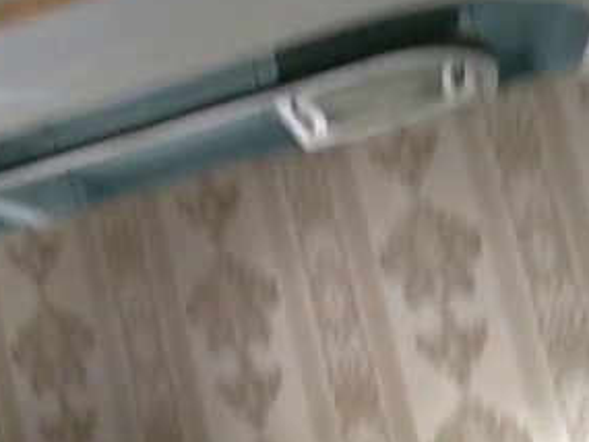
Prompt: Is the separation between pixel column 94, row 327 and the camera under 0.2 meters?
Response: No

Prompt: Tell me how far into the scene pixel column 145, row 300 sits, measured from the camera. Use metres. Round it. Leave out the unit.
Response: 0.58

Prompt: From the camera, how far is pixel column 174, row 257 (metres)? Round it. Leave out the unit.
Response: 0.58

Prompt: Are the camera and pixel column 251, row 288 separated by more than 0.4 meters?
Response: Yes

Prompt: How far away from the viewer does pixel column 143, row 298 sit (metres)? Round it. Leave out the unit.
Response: 0.58

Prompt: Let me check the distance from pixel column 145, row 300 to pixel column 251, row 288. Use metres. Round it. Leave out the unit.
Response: 0.08

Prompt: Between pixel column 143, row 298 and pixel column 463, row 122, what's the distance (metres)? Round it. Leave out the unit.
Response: 0.25

